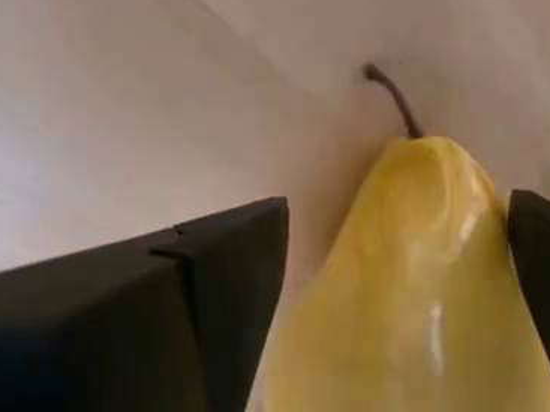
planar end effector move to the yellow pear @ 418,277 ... right by 0.2 inches, then down by 0.3 inches
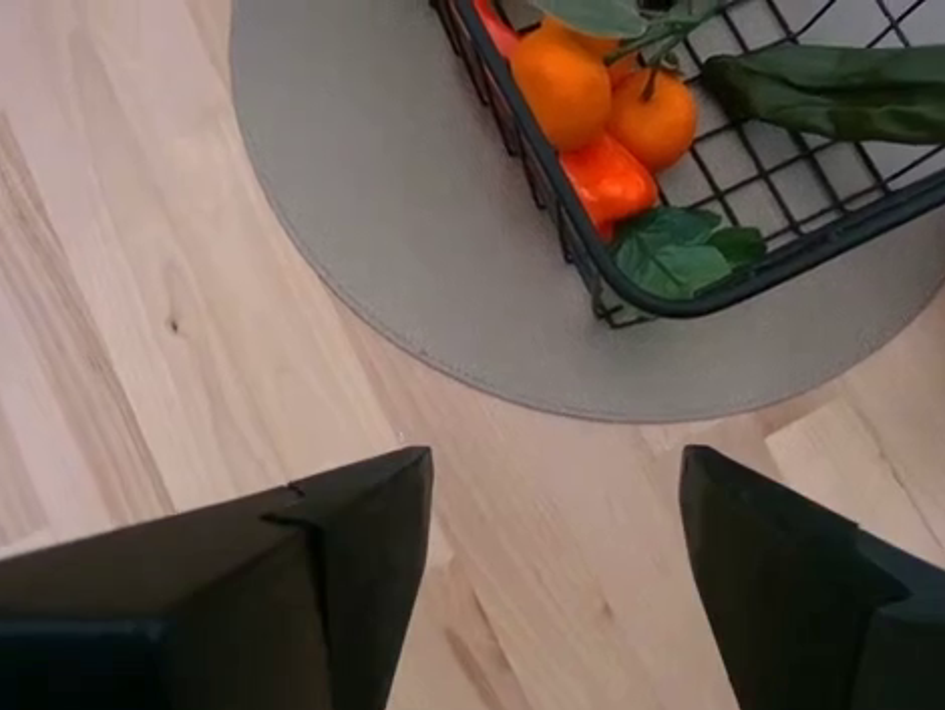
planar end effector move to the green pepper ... right by 5.6 inches, then up by 2.7 inches
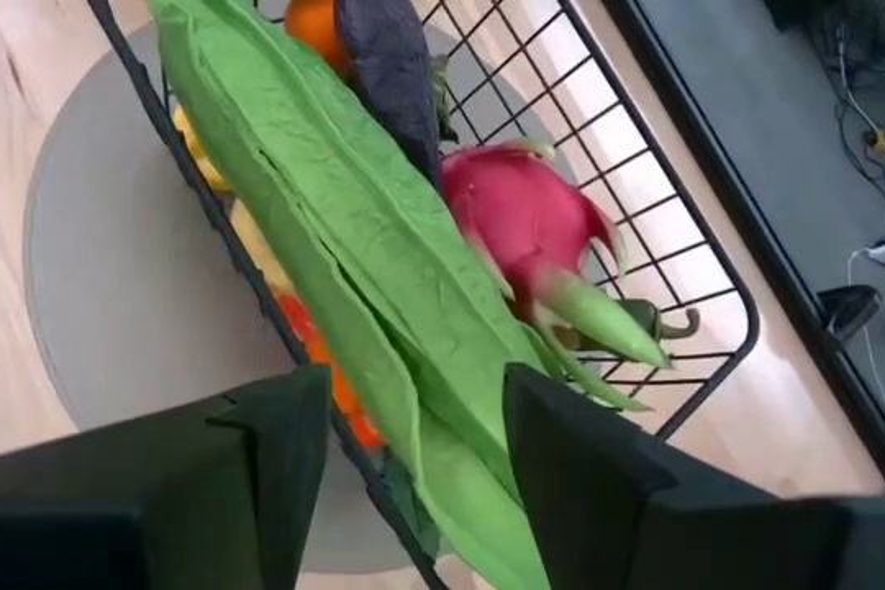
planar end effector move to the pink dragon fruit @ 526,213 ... right by 2.7 inches, then up by 0.1 inches
